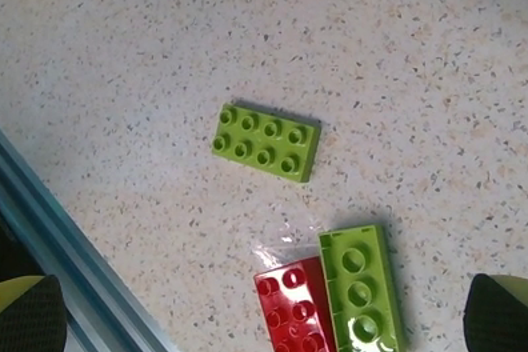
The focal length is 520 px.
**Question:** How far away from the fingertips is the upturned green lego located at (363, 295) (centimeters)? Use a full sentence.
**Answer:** The distance separating the upturned green lego located at (363, 295) from the fingertips is 18.1cm.

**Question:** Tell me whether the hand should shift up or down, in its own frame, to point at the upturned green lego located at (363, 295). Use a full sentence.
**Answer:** For pointing at the upturned green lego located at (363, 295), the required vertical shift in the gripper frame is down.

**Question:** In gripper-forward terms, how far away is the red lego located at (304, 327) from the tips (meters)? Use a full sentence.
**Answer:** Along the gripper's pointing direction, the red lego located at (304, 327) lies ahead of the fingertips by 0.116m.

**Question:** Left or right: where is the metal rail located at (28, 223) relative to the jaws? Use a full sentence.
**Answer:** The lateral correction needed for the metal rail located at (28, 223) is to the left.

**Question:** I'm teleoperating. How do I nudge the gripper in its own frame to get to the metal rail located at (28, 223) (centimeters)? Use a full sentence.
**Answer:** Measured from the fingertips in the gripper's own frame, the metal rail located at (28, 223) lies 18.7cm left, 19.7cm down and 26.7cm forward.

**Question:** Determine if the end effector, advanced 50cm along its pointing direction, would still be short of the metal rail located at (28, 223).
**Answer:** No

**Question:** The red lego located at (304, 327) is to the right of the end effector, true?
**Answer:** Yes

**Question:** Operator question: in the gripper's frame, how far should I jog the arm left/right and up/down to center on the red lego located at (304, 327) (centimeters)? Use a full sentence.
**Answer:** The sideways and vertical offset from the gripper's axis to the red lego located at (304, 327) is 2.2cm right and 14.0cm down.

